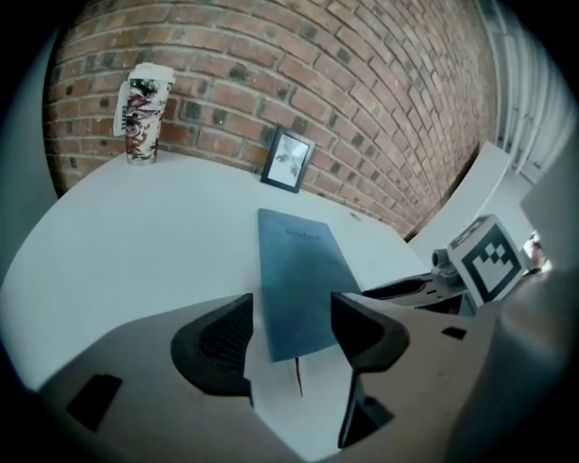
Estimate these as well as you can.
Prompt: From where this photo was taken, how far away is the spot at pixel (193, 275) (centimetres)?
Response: 11.2 centimetres

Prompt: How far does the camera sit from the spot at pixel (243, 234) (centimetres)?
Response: 18.2 centimetres

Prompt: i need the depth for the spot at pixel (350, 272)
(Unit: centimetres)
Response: 20.5 centimetres

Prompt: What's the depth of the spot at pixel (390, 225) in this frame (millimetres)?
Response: 811 millimetres

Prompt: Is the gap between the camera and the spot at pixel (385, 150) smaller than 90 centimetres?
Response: yes

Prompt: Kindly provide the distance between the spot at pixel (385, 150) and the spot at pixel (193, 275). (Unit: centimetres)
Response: 62.9 centimetres

